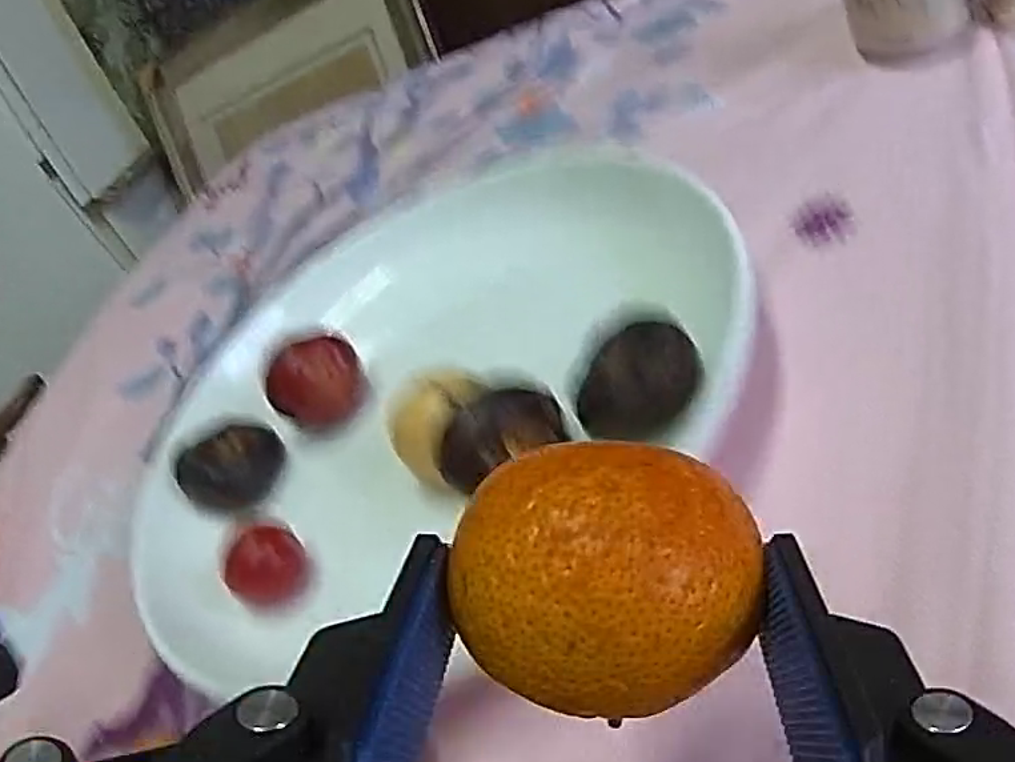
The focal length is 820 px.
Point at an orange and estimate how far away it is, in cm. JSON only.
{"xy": [606, 578], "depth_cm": 10.1}
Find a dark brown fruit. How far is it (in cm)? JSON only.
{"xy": [229, 470], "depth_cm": 29.8}
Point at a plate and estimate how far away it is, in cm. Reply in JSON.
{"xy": [504, 272], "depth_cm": 35.2}
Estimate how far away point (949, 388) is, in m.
0.225
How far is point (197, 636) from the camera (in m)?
0.243
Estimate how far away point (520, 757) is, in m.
0.197
